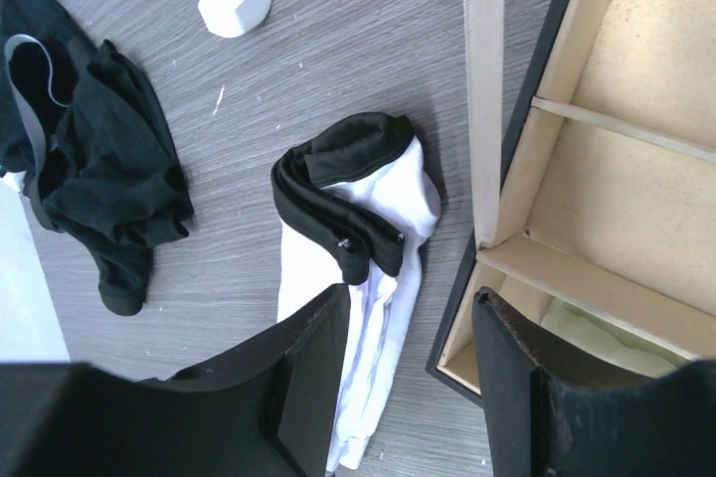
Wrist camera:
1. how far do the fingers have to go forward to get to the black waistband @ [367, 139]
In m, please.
0.085 metres.
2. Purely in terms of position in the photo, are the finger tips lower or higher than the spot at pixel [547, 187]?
Lower.
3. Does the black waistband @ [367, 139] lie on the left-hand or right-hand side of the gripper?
Left.
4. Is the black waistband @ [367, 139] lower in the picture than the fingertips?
No.
